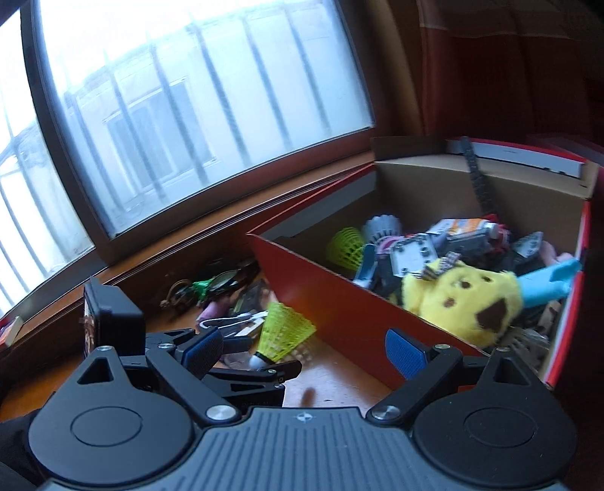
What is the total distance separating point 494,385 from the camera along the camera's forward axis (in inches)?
2.28

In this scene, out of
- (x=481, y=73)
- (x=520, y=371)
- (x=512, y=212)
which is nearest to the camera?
(x=520, y=371)

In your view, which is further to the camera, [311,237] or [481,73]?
[481,73]

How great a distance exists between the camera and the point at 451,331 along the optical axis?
0.519ft

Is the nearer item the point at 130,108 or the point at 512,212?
the point at 512,212

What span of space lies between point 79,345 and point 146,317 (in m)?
0.215

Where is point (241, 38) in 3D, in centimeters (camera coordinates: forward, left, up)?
(51.9, 16.1, 55.5)

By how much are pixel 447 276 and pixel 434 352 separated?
118 millimetres

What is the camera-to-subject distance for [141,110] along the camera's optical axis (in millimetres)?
519

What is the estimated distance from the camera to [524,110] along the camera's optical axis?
45.2cm

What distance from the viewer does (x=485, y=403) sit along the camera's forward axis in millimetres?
52

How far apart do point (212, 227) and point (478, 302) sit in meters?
0.432

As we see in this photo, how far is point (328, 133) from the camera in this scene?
27.81 inches

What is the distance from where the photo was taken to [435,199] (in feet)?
1.204

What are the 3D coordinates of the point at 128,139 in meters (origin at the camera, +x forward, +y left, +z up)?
(0.523, 0.423, 0.293)

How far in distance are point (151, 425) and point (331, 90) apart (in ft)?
2.593

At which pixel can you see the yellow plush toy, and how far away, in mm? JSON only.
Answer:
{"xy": [464, 302], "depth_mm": 165}

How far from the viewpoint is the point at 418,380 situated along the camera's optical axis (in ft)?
0.225
